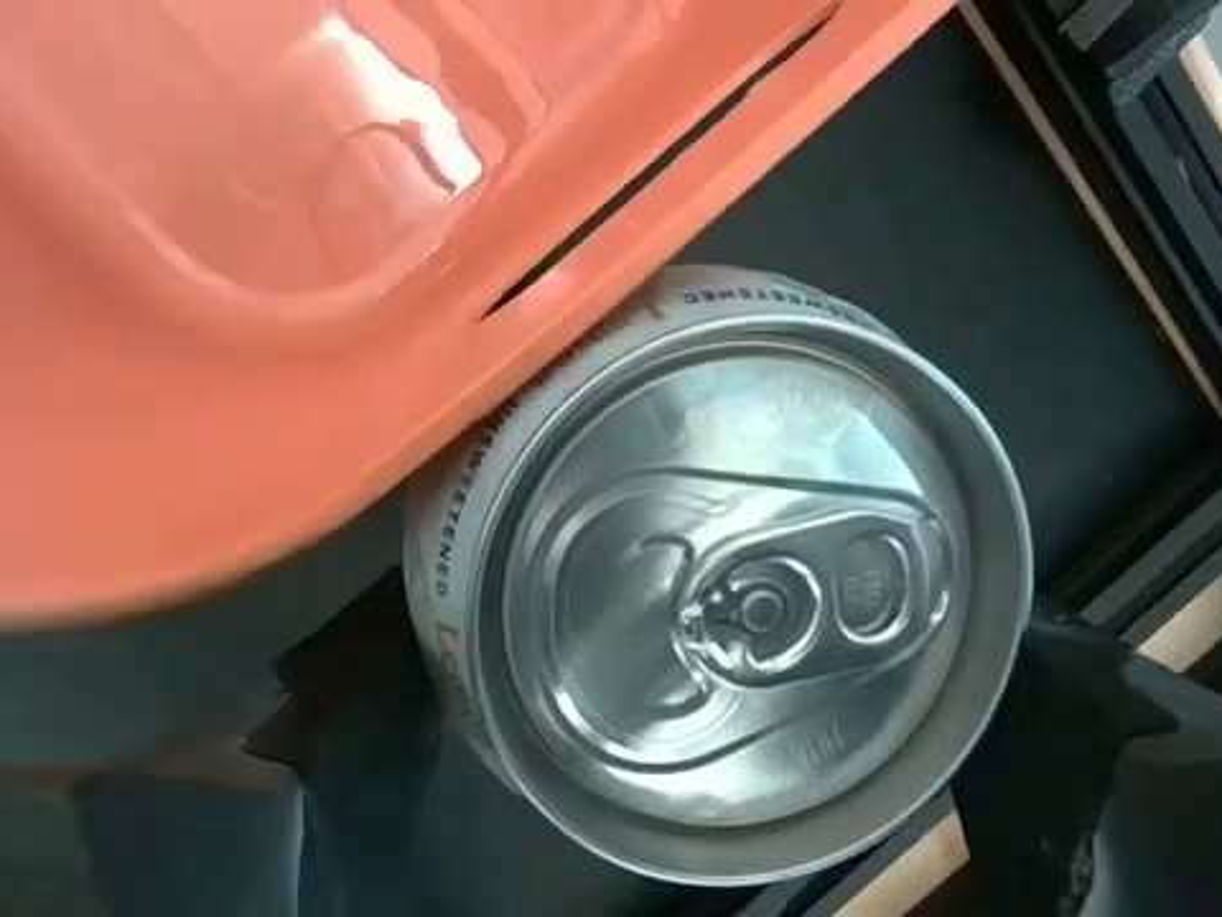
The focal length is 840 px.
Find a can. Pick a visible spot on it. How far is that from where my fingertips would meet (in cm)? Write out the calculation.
Where the fingertips would meet: pixel (655, 603), depth ≈ 10.9 cm
Can: pixel (719, 543), depth ≈ 8.1 cm
Forward = object depth - fingertip depth = 8.1 - 10.9 = -2.8 cm
Right of the fingertips ≈ 0.3 cm
Down from the fingertips ≈ -1.1 cm
Distance = √(forward² + right² + down²) = √((-2.8)² + 0.3² + (-1.1)²) = 3.0 cm
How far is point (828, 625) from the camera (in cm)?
8.2
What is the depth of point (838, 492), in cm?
8.1
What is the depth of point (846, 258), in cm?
19.7
